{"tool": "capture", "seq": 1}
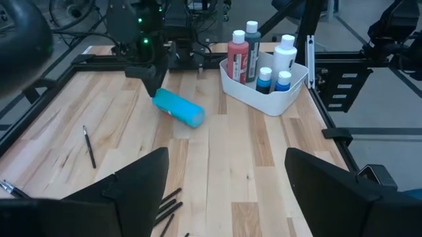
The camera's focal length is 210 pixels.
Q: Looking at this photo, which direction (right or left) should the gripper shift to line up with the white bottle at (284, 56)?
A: right
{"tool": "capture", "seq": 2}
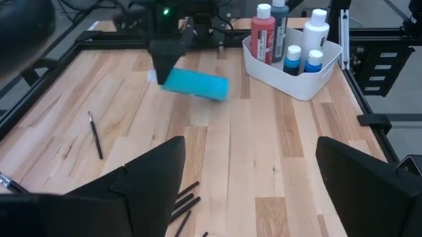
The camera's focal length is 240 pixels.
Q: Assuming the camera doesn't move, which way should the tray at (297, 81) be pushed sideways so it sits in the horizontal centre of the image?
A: left
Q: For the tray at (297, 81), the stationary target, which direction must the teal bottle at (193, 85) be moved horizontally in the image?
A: right
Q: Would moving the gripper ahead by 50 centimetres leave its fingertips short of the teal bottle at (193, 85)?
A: Nope.
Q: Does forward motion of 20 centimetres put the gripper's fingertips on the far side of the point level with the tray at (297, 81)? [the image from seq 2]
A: Nope.
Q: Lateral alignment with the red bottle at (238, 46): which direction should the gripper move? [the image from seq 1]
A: right
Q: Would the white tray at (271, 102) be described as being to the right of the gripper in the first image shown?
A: Yep.
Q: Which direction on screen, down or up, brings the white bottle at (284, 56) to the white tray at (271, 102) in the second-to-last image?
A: down
